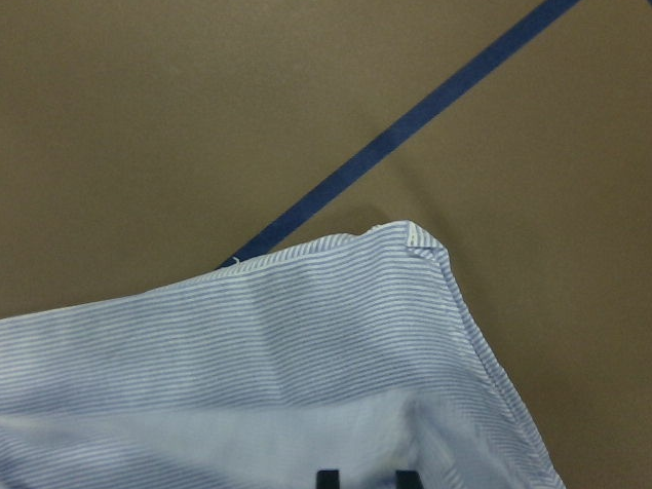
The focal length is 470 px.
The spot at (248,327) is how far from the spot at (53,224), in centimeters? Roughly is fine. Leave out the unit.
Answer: 11
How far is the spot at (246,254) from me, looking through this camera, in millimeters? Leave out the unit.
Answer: 229
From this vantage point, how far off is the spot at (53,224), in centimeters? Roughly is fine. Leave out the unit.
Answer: 23
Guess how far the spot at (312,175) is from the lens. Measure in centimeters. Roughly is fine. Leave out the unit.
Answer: 23
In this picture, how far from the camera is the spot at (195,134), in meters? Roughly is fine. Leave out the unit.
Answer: 0.22
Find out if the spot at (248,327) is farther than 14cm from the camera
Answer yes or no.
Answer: yes
